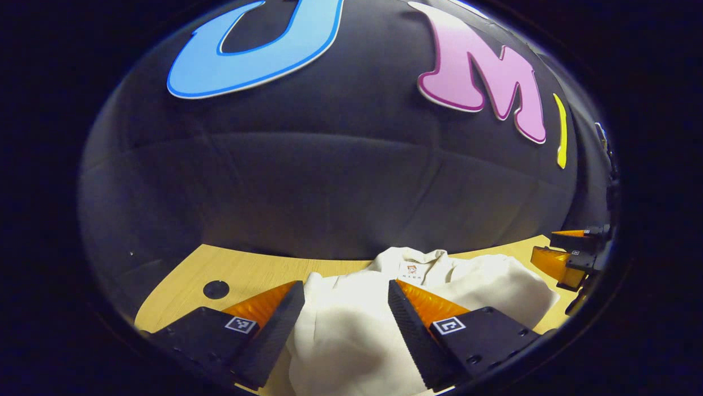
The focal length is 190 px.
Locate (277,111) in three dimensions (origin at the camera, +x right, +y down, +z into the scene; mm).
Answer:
(-102, -137, 210)

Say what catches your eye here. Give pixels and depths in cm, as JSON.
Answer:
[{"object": "light wooden tabletop", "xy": [240, 274], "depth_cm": 30.7}]

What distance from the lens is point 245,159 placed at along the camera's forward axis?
242 millimetres

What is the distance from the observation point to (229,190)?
0.869ft

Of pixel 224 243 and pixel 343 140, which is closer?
pixel 343 140

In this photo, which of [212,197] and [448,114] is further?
[212,197]

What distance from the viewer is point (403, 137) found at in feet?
0.81

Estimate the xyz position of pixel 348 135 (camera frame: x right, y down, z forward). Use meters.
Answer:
(-0.003, -0.099, 0.242)

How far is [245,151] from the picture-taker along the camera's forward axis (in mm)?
236

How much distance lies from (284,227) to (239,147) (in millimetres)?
177

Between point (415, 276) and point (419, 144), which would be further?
point (415, 276)

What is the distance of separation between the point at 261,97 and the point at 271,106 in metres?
0.02

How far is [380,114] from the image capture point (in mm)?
230

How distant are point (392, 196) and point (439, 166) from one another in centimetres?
10.1

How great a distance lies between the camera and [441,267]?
340mm

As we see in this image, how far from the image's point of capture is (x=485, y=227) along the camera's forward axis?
35.0 cm

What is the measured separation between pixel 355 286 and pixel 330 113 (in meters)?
0.32

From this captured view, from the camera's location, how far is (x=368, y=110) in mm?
226
